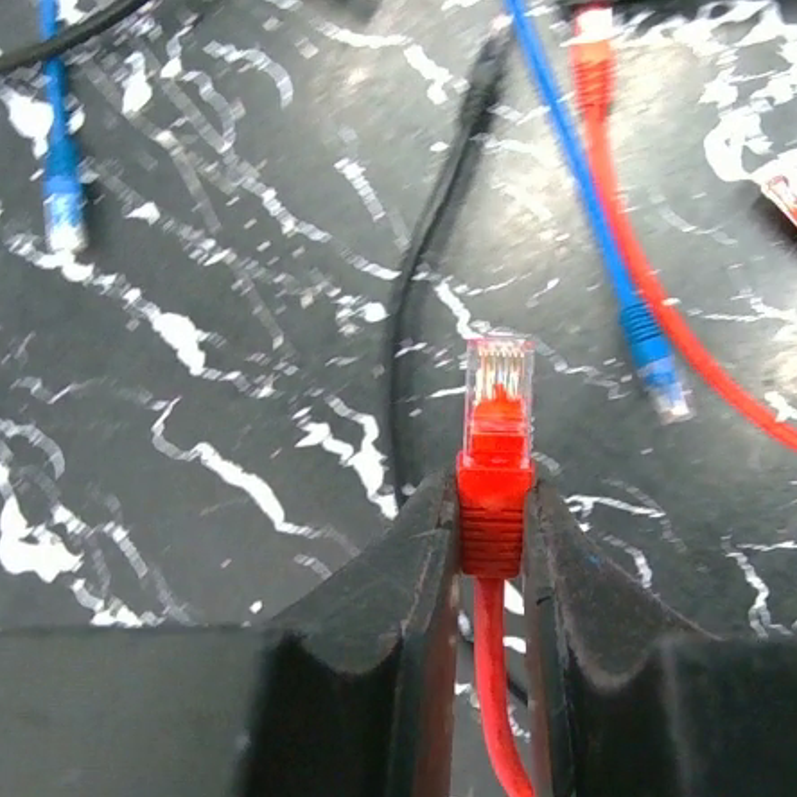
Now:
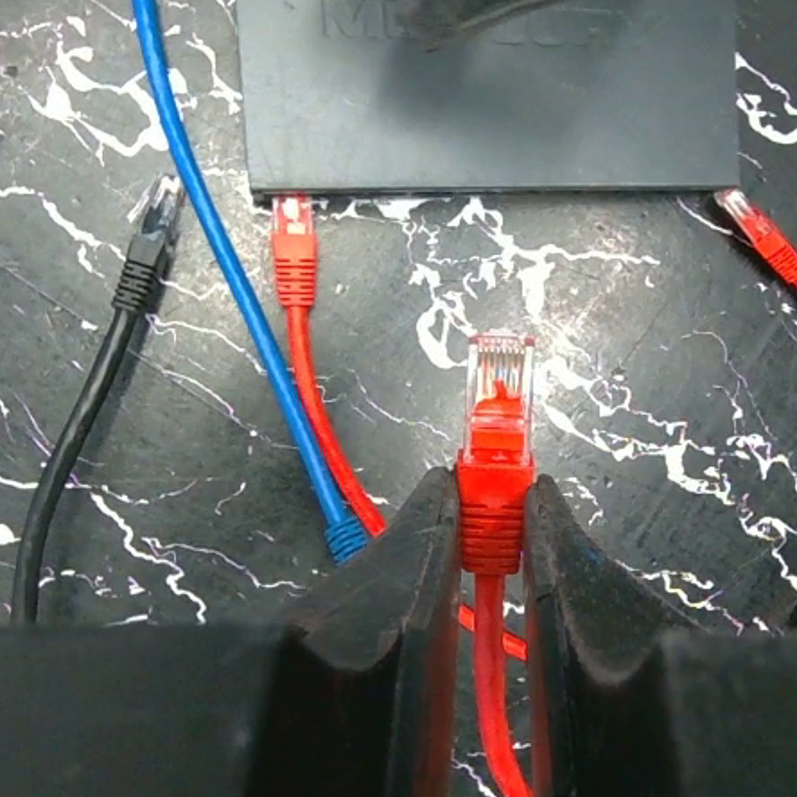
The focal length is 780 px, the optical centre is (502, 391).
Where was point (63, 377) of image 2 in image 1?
[417, 190]
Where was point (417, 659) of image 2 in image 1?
on the gripper
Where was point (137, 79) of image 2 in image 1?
out of view
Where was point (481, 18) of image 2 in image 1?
out of view
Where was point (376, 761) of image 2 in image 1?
on the gripper
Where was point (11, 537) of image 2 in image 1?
[382, 315]
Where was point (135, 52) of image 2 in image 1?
out of view
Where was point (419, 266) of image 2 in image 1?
[714, 84]
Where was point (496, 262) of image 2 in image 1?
[790, 77]
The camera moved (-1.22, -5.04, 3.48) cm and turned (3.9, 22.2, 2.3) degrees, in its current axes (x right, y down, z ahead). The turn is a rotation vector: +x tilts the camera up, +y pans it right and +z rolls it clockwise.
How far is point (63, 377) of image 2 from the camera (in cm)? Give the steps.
Match in image 1: (417, 190)
Lens distortion: small
Corrected for the turn = (417, 190) rotated by (-3.9, -22.2, -2.3) degrees = (76, 234)
Disparity in y = 234 − 377 = -143 px
Pixels from centre = 234 − 391 = -157 px
Depth = (focal length × move down − pixels from centre × move ahead) ÷ disparity = (780 × (-5.04) − (-157) × 3.48) ÷ (-143) = (-3931.2 − (-546.36)) ÷ (-143) = -3384.84 ÷ (-143) = 23.7 cm
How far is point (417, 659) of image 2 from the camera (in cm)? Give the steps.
Match in image 1: it moves with the camera, so can't triangulate
Estimated depth ≈ 7.0 cm
